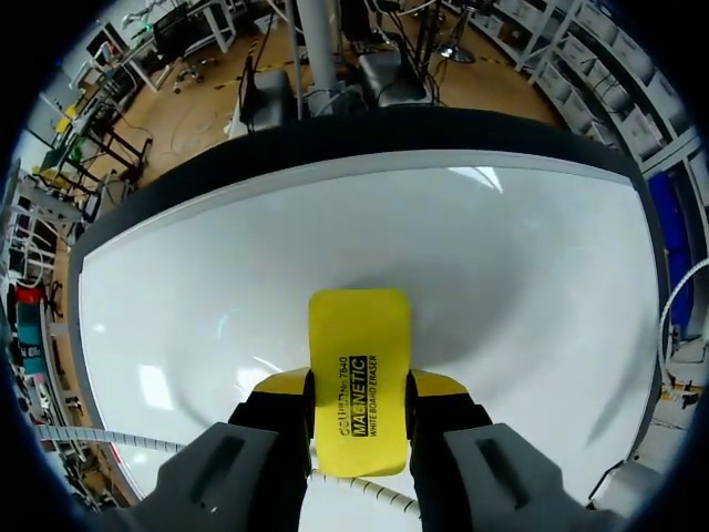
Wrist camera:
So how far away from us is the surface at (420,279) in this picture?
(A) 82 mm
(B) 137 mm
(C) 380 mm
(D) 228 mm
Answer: (B)
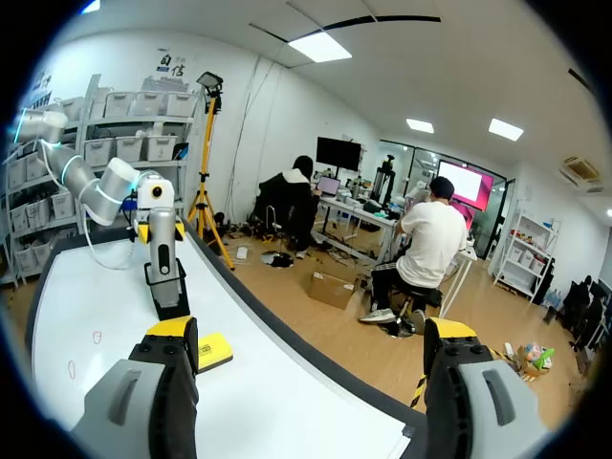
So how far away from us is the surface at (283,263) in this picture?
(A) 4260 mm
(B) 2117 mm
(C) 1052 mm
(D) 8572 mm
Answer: (B)
